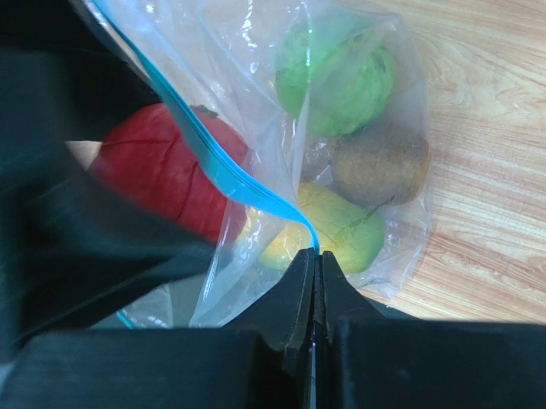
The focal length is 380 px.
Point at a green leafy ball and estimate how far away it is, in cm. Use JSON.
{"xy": [335, 61], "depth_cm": 27.0}
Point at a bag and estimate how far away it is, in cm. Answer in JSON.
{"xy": [296, 69], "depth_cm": 28.2}
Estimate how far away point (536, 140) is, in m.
0.259
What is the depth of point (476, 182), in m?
0.274
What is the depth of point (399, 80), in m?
0.271
